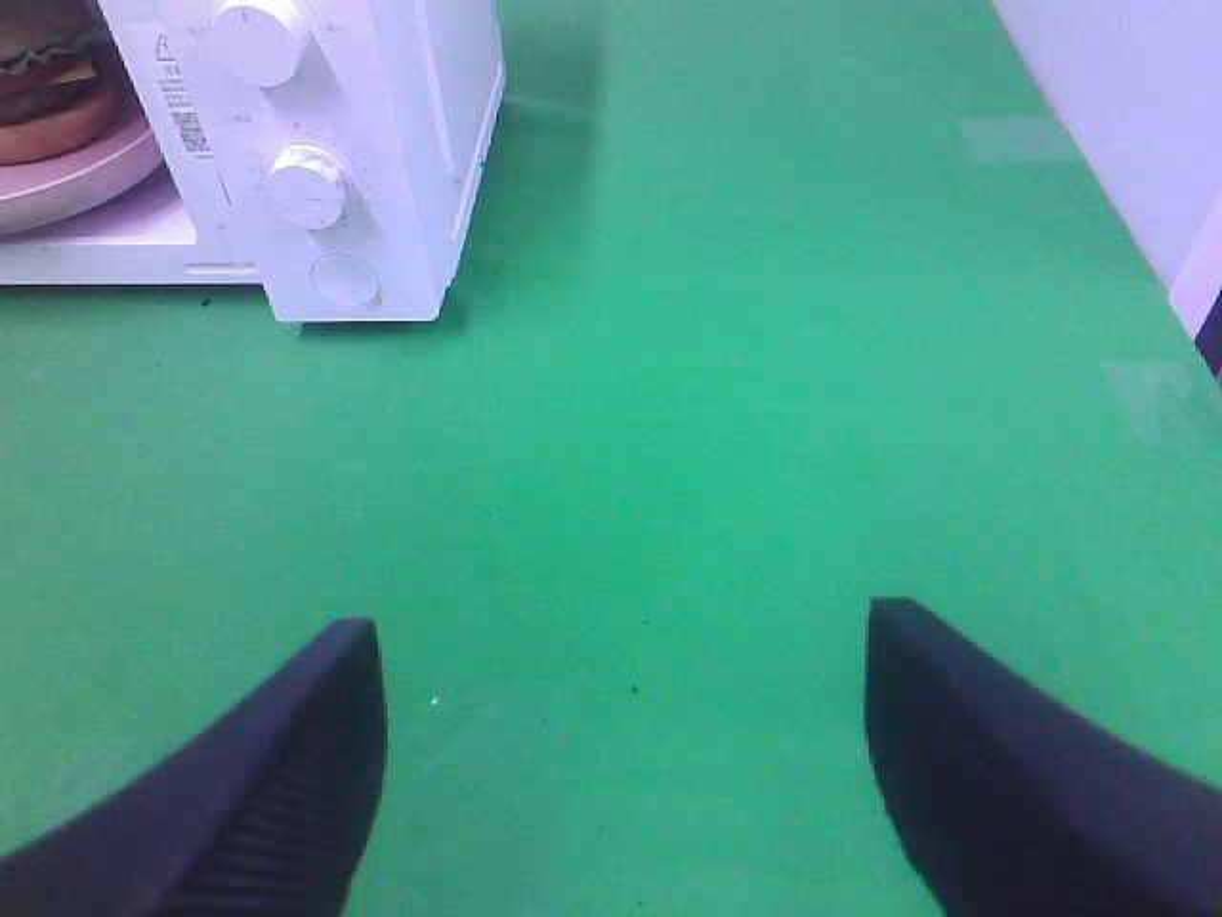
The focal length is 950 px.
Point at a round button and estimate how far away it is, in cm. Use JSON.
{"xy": [260, 37], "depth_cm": 39.9}
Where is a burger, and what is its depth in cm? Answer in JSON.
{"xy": [58, 96], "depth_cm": 51.1}
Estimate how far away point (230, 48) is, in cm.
40.3
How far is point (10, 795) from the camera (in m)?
0.37
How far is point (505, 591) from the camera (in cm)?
42.4
